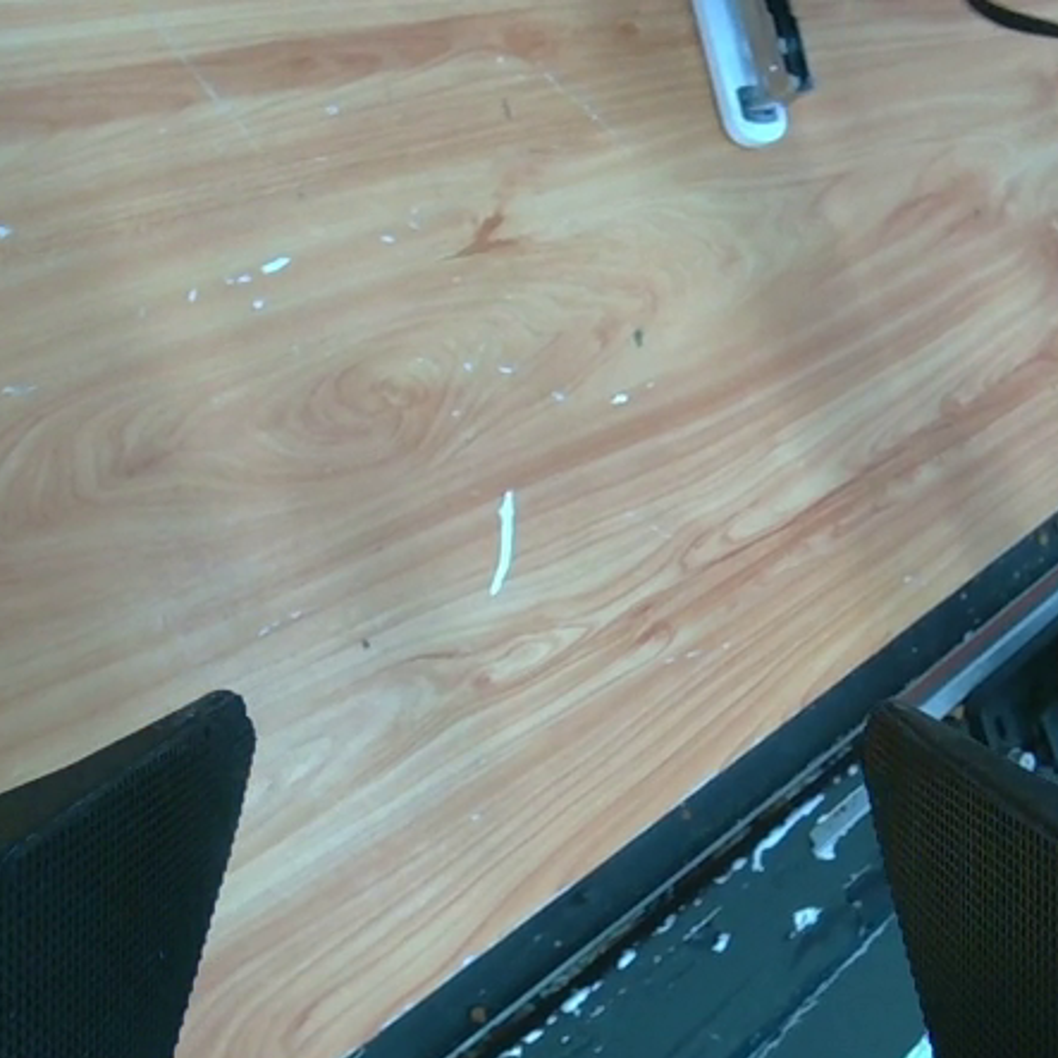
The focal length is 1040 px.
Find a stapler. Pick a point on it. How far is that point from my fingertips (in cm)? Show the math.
Where the fingertips would meet: pixel (553, 712), depth ~ 14.9 cm
Stapler: pixel (760, 77), depth ~ 39.2 cm
Forward = object depth - fingertip depth = 39.2 - 14.9 = 24.3 cm
Right of the fingertips ~ 7.8 cm
Down from the fingertips ~ -21.2 cm
Distance = sqrt(forward**2 + right**2 + down**2) = sqrt(24.3**2 + 7.8**2 + (-21.2)**2) = 33.2 cm
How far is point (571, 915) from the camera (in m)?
0.338
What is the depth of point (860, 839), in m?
0.415
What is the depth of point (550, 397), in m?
0.344
